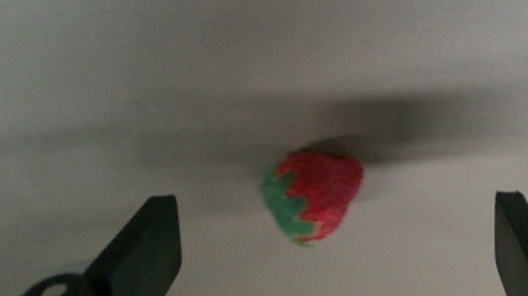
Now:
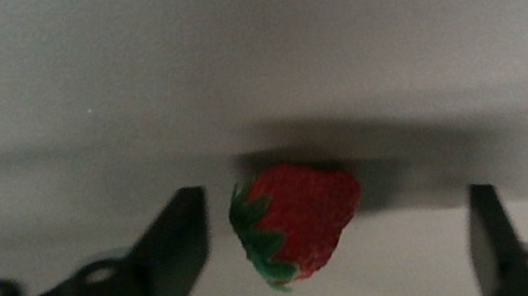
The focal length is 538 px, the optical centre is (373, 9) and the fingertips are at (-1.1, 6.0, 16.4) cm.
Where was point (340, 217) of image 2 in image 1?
[349, 191]
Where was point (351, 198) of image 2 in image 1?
[357, 176]
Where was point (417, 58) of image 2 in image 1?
[412, 40]
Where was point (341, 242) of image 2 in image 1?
[352, 207]
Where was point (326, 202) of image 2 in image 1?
[335, 180]
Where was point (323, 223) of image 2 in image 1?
[335, 195]
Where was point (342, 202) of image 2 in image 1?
[350, 179]
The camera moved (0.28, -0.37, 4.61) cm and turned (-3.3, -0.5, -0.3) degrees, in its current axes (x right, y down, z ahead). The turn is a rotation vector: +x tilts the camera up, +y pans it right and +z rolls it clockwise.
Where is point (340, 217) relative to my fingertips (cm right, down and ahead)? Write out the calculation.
Match in image 1: (349, 191)
Lens distortion: small
Without the rotation = (349, 191) rotated by (3.3, 0.5, 0.3) degrees = (353, 157)
Parallax in y = 157 - 217 = -60 px
Pixels from centre = 157 - 9 = 148 px
Depth = (focal length * move down - pixels from centre * move ahead) / parallax = (538 * (-0.37) - 148 * 4.61) / (-60) = (-199.06 - 682.28) / (-60) = -881.34 / (-60) = 14.7 cm
Right of the camera = (x - centre x) * depth / focal length = (340 - 373) * 14.7 / 538 = -0.9 cm
Down from the camera = (y - centre y) * depth / focal length = (217 - 9) * 14.7 / 538 = 5.7 cm
From the fingertips = (right, down, depth) - fingertips = (-0.9, 5.7, 14.7) - (-1.1, 6.0, 16.4) = (0.2, -0.3, -1.7) cm
Is that point where the fingertips would close? yes
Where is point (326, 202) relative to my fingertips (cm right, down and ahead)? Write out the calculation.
Match in image 1: (335, 180)
Lens distortion: small
Without the rotation = (335, 180) rotated by (3.3, 0.5, 0.3) degrees = (340, 146)
Parallax in y = 146 - 202 = -56 px
Pixels from centre = 146 - 9 = 137 px
Depth = (focal length * move down - pixels from centre * move ahead) / parallax = (538 * (-0.37) - 137 * 4.61) / (-56) = (-199.06 - 631.57) / (-56) = -830.63 / (-56) = 14.8 cm
Right of the camera = (x - centre x) * depth / focal length = (326 - 373) * 14.8 / 538 = -1.3 cm
Down from the camera = (y - centre y) * depth / focal length = (202 - 9) * 14.8 / 538 = 5.3 cm
From the fingertips = (right, down, depth) - fingertips = (-1.3, 5.3, 14.8) - (-1.1, 6.0, 16.4) = (-0.2, -0.7, -1.6) cm
Is that point where the fingertips would close? yes
